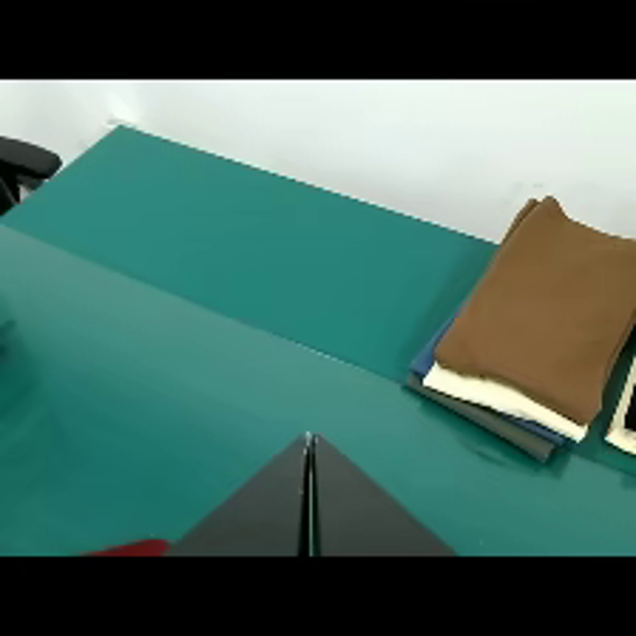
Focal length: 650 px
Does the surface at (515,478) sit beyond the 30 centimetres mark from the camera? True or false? True.
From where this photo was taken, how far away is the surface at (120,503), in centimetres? 73.3 centimetres.
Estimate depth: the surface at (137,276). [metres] 0.994 metres.
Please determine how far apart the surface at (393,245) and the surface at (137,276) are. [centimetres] 40.4 centimetres.
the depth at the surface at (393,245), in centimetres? 103.6 centimetres.
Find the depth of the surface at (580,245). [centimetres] 96.2 centimetres.
